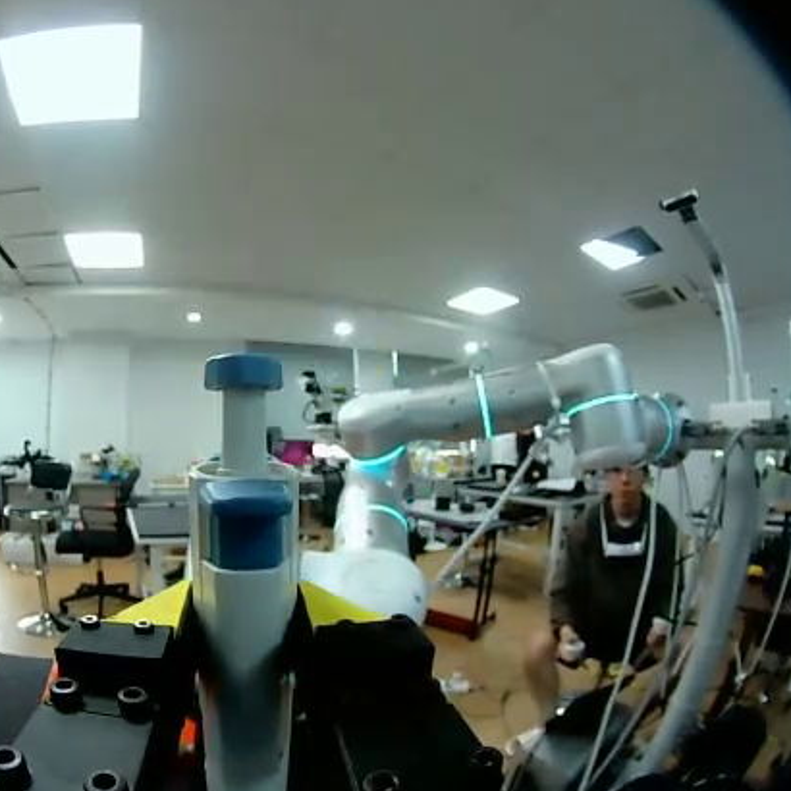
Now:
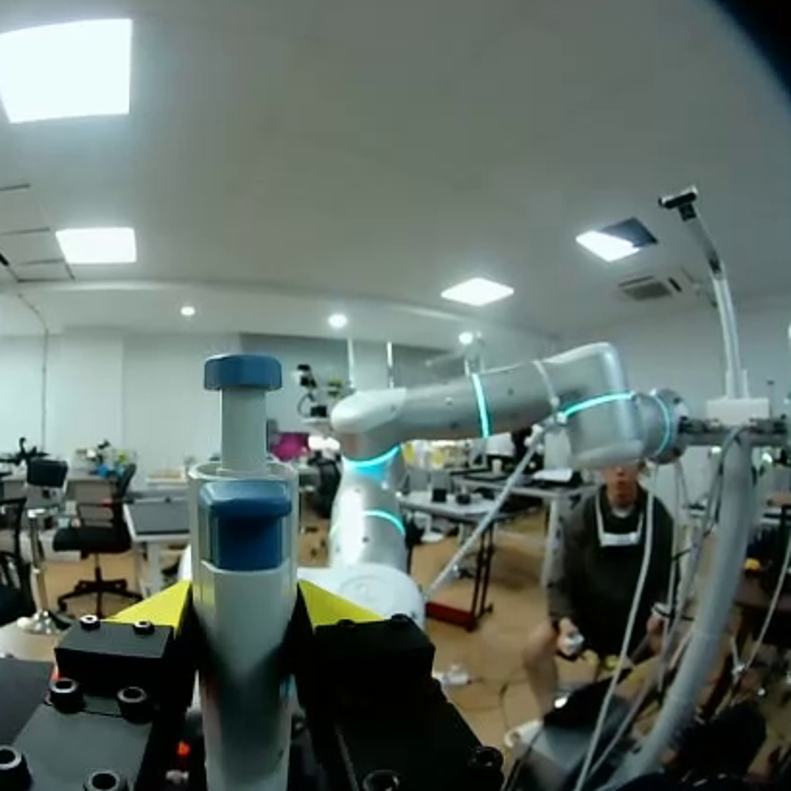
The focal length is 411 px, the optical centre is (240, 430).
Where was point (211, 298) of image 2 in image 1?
[217, 304]
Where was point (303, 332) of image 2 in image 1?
[309, 340]
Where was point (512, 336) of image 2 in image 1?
[517, 346]
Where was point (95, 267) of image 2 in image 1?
[102, 271]
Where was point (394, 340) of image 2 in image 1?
[400, 349]
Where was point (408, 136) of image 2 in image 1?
[414, 143]
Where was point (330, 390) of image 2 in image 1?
[335, 397]
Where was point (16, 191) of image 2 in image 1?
[25, 194]
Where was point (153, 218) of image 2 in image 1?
[159, 223]
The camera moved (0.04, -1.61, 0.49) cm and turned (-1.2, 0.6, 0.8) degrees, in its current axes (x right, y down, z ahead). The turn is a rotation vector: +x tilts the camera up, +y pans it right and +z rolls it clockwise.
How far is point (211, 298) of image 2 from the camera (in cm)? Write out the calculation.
In image 1: (217, 304)
Lens distortion: small
Corrected for the turn = (217, 304) rotated by (1.2, -0.6, -0.8) degrees = (211, 295)
Parallax in y = 295 - 298 = -3 px, too small to triangulate
Depth ~ 410.9 cm
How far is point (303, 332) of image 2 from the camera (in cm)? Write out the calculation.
In image 1: (309, 340)
Lens distortion: small
Corrected for the turn = (309, 340) rotated by (1.2, -0.6, -0.8) degrees = (304, 330)
Parallax in y = 330 - 332 = -2 px, too small to triangulate
Depth ~ 553.9 cm
